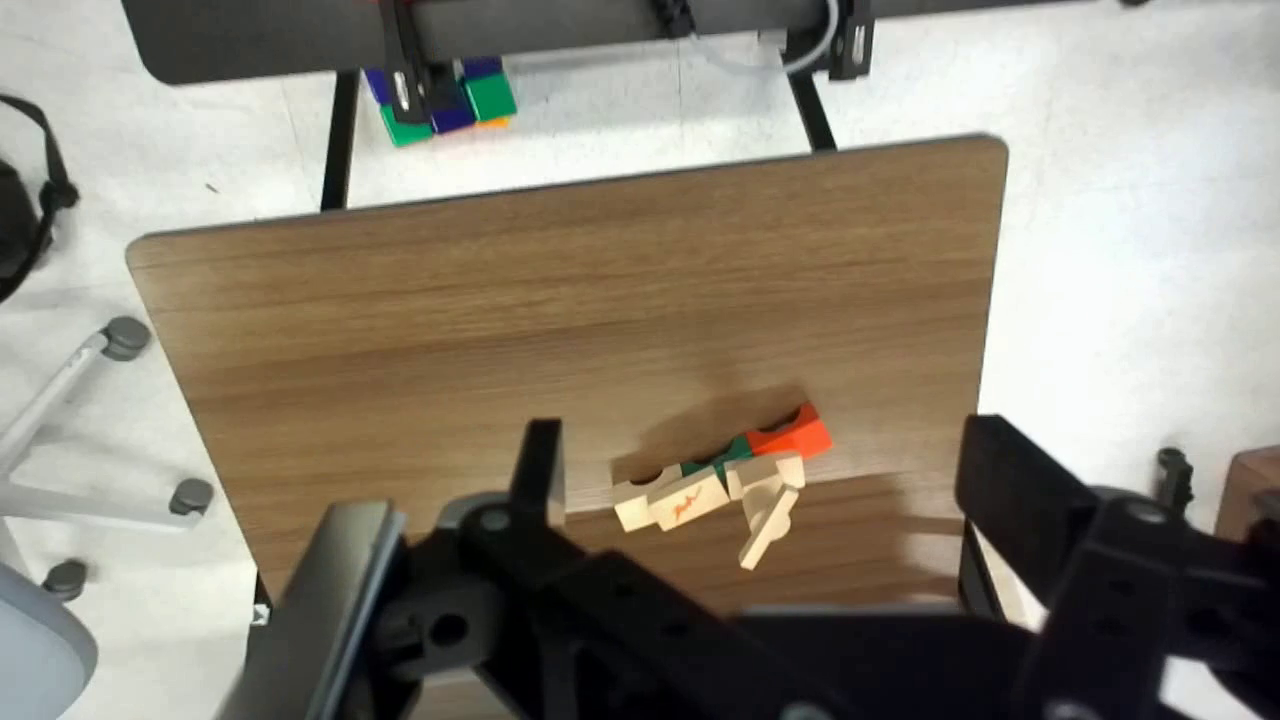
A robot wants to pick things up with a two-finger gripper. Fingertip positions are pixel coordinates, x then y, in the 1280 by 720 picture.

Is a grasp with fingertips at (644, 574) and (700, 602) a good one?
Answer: No

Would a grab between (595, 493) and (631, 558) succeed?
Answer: No

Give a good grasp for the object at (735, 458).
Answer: [[718, 522], [806, 504]]

